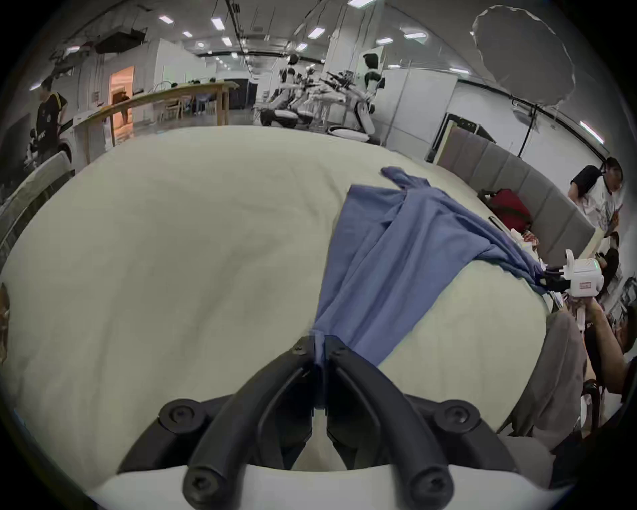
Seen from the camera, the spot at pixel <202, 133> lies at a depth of 0.570 meters.
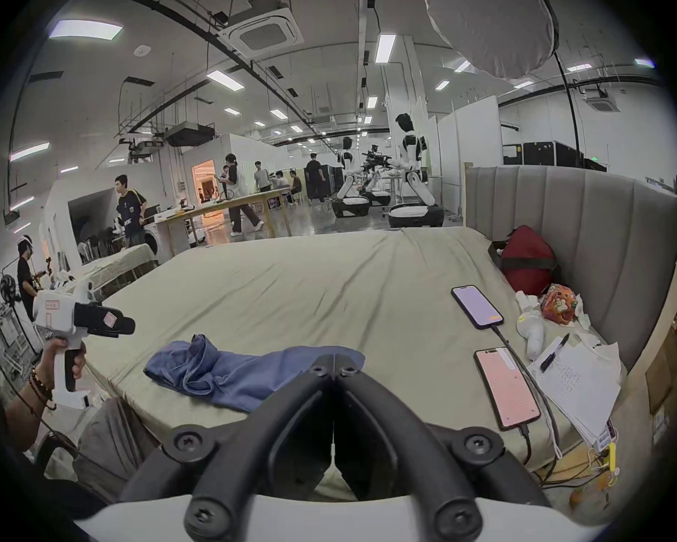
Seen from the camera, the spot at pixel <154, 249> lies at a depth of 2.203 meters.
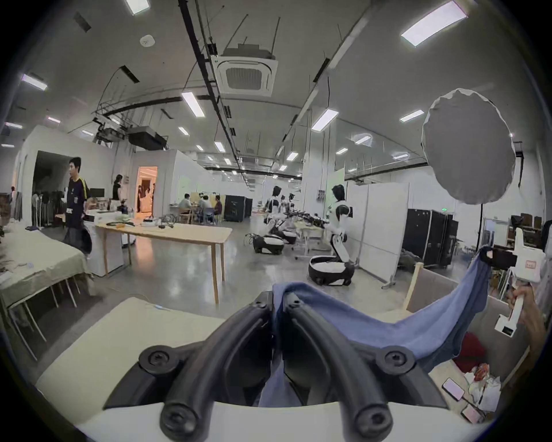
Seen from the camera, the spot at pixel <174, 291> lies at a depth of 1.620 meters.
